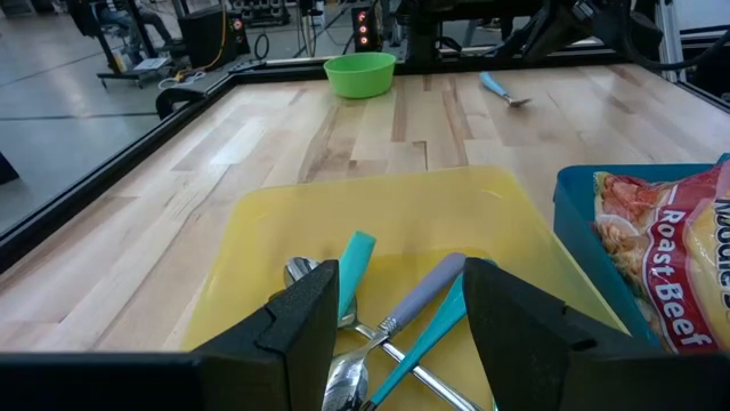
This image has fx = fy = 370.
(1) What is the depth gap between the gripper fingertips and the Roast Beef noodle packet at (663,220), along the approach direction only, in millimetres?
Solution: 69 mm
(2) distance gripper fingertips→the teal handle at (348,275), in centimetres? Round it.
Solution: 13 cm
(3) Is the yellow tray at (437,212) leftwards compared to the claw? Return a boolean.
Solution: False
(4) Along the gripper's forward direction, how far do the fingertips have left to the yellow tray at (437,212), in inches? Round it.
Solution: 6 in
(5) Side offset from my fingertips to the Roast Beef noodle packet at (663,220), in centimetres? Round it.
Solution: Right by 13 cm
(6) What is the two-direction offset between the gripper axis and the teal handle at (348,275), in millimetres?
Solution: Left by 23 mm, down by 65 mm
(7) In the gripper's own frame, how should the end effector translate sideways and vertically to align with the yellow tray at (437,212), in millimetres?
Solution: Right by 39 mm, down by 38 mm
